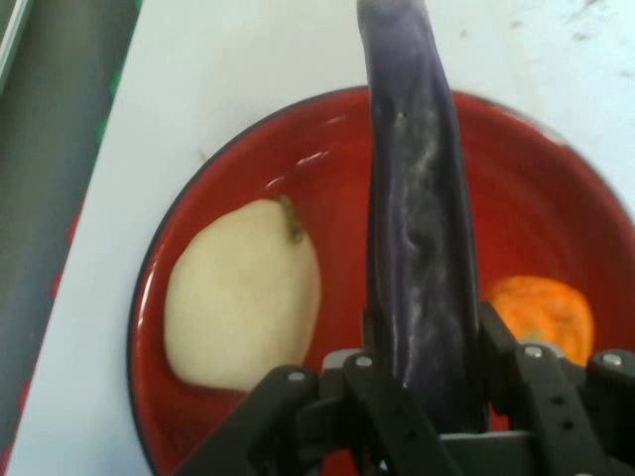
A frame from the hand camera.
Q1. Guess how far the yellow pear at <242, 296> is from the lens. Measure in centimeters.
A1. The estimated depth of the yellow pear at <242, 296> from the camera is 25.1 cm.

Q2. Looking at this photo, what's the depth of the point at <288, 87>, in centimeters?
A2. The estimated depth of the point at <288, 87> from the camera is 34.3 cm.

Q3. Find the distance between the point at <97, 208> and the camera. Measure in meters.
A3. Measured from the camera, the point at <97, 208> is 0.332 m away.

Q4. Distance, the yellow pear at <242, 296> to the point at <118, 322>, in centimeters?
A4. As the crow flies, the yellow pear at <242, 296> to the point at <118, 322> is 9.9 cm.

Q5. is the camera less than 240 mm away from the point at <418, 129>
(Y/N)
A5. Y

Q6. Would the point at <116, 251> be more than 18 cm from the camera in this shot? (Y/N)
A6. Y

